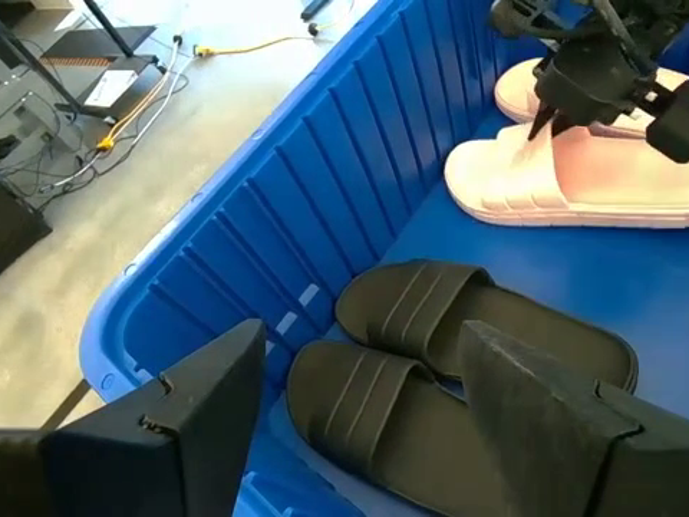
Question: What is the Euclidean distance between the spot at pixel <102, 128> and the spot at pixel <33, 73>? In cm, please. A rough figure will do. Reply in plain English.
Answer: Straight-line distance, the spot at pixel <102, 128> to the spot at pixel <33, 73>: 44 centimetres.

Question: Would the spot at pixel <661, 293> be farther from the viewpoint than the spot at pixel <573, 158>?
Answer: No.

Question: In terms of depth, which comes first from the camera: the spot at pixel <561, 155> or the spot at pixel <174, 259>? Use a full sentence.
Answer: Comparing the spot at pixel <561, 155> with the spot at pixel <174, 259>, the nearer to the camera is the spot at pixel <174, 259>.

